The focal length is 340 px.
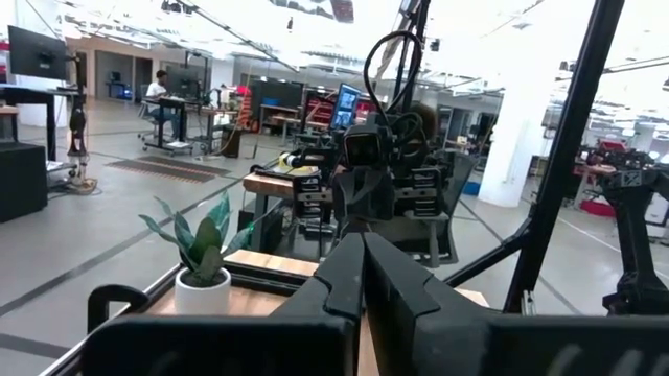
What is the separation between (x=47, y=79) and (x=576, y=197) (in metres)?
7.42

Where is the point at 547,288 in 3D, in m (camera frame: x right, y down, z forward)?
(1.817, 0.847, 2.893)

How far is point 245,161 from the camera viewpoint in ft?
17.63

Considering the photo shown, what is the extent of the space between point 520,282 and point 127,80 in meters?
6.31

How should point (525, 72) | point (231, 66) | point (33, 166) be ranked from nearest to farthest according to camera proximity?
point (33, 166) < point (525, 72) < point (231, 66)

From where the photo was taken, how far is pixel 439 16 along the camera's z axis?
462.5 cm

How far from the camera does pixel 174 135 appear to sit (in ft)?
17.80

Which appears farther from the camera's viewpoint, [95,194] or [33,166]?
[95,194]

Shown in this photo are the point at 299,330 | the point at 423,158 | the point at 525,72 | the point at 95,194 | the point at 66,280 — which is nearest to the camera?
the point at 299,330

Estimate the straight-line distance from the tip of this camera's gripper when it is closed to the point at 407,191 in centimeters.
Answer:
31.3

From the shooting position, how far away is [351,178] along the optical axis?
42.9 centimetres

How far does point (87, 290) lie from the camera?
203.8cm

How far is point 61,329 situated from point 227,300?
66.35 inches

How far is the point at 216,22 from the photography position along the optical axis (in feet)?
15.97

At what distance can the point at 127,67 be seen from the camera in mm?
5343

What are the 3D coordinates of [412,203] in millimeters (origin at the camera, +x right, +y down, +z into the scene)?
(92, 15, 410)

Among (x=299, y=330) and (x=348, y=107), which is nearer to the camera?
(x=299, y=330)

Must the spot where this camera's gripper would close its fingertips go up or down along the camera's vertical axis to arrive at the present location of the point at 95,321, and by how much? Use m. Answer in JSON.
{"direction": "down", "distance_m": 0.211}

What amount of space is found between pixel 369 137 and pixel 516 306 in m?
0.55

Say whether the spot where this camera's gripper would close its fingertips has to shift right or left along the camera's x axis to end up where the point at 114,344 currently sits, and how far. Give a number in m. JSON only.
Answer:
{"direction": "left", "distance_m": 0.032}

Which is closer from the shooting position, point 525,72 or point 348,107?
point 348,107

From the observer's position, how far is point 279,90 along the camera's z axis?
203.81 inches

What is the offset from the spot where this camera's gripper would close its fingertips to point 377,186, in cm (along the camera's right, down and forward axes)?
(4.0, -2.4, 30.1)

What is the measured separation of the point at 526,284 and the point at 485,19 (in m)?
4.90

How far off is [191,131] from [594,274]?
565.8 cm

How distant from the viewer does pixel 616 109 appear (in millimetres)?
4621

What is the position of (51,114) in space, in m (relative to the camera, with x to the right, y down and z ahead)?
(-3.137, -0.841, 3.685)
